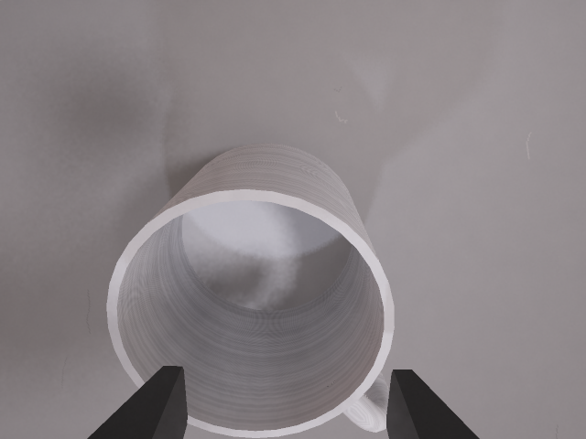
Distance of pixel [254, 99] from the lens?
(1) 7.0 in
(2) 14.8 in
(1) 7.0 in
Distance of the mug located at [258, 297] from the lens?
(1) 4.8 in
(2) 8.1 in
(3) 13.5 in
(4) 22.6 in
(2) 8.1 in
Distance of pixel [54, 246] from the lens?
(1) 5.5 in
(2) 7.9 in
(2) 7.9 in
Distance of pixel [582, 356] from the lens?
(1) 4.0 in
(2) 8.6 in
(2) 8.6 in
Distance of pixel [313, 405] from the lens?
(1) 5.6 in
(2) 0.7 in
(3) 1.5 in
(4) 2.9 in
(1) 5.6 in
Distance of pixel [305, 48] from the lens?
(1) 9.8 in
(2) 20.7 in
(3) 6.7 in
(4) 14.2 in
(3) 6.7 in
